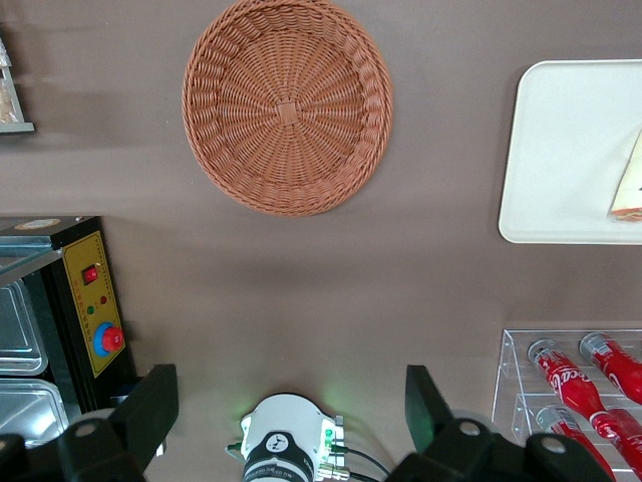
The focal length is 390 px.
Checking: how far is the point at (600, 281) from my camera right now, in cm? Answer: 64.4cm
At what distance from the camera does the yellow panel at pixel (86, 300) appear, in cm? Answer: 62.2cm
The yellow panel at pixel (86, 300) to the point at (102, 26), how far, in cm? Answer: 41.8cm
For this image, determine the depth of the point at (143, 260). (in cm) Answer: 69.2cm
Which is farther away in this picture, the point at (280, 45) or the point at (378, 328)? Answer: the point at (378, 328)
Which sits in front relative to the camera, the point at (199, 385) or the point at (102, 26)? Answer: the point at (102, 26)
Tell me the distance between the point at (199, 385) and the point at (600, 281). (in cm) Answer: 75.5cm
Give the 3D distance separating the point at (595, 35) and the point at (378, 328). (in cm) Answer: 54.3cm
